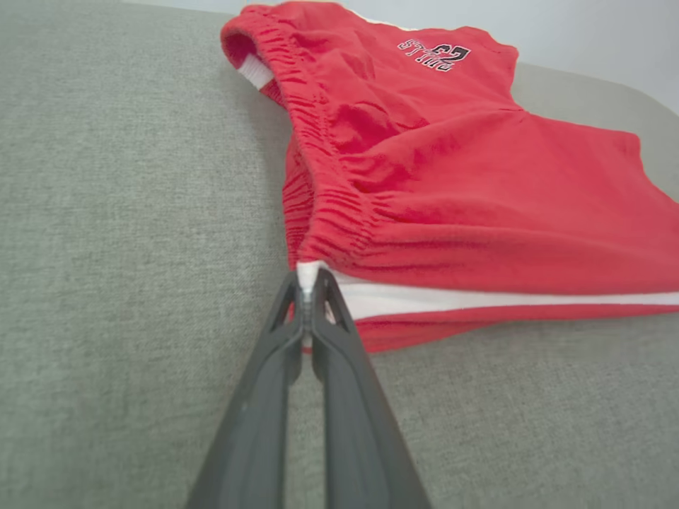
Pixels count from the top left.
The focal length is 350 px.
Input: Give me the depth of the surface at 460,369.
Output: 13.6 cm
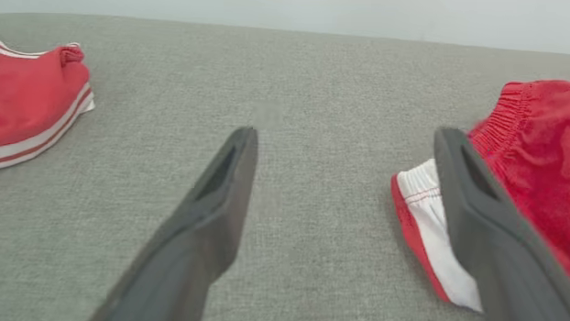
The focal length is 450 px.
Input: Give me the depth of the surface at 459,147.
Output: 9.0 cm
